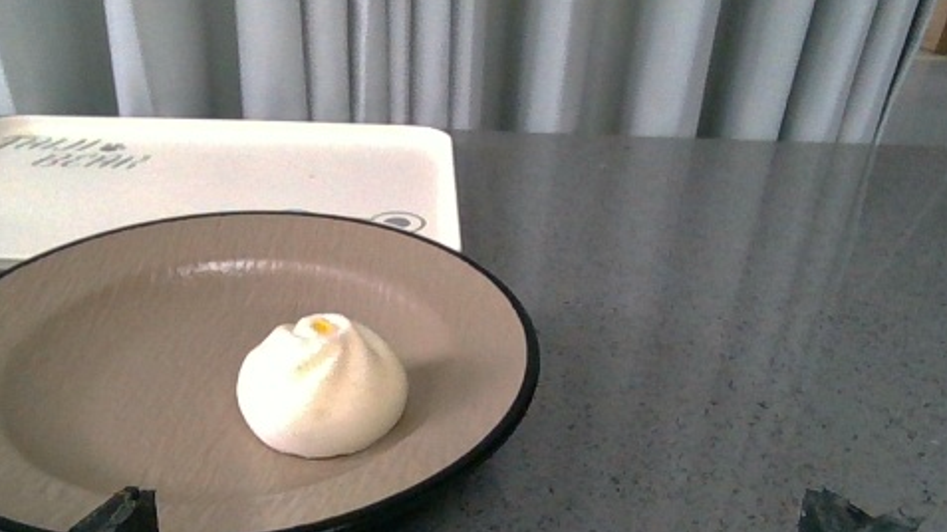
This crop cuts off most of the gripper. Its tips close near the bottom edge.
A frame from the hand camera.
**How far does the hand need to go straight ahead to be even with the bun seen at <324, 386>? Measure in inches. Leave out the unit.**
5.4

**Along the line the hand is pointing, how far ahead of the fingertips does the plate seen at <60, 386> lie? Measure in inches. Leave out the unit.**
6.7

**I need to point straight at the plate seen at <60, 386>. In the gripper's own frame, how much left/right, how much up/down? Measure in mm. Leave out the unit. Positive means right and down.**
-135, 95

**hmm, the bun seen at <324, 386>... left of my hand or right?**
left

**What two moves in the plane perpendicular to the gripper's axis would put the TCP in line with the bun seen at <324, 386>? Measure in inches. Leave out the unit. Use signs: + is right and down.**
-1.3, 2.8

